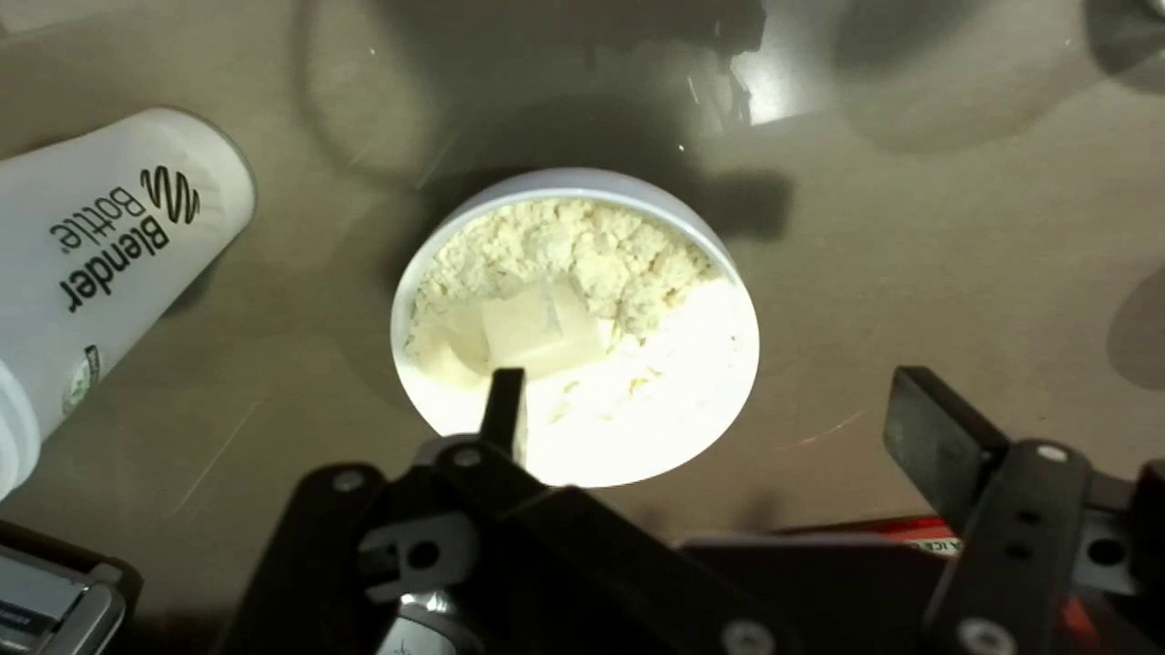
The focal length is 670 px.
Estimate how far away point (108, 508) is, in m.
0.479
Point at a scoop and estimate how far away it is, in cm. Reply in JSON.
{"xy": [540, 326], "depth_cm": 29.0}
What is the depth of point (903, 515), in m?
0.443
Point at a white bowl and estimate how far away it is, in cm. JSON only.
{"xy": [608, 469], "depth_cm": 33.7}
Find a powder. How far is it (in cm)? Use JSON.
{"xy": [644, 276], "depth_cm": 28.4}
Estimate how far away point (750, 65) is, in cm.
29.0
